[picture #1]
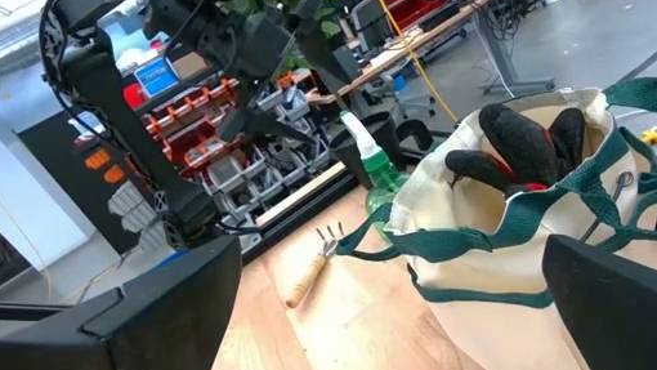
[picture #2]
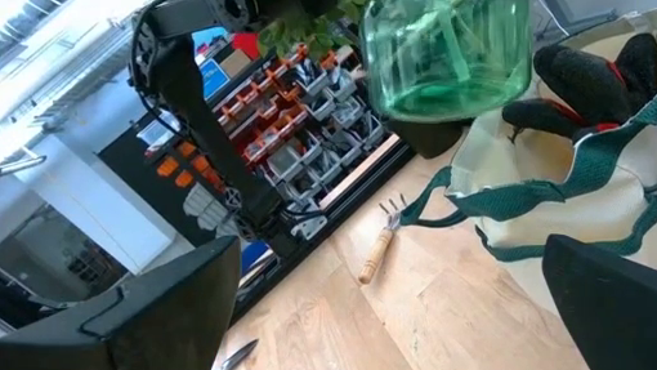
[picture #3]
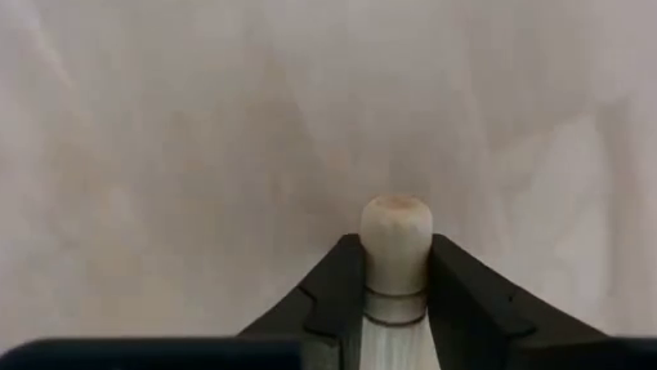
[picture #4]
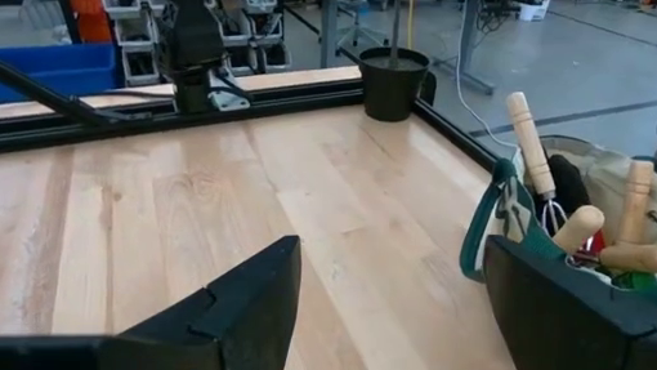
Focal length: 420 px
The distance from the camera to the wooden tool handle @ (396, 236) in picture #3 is 9 centimetres.
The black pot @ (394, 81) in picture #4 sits 67 centimetres from the camera.
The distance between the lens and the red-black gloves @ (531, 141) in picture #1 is 29 centimetres.
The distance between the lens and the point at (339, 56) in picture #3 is 11 centimetres.
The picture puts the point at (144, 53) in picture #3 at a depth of 10 centimetres.
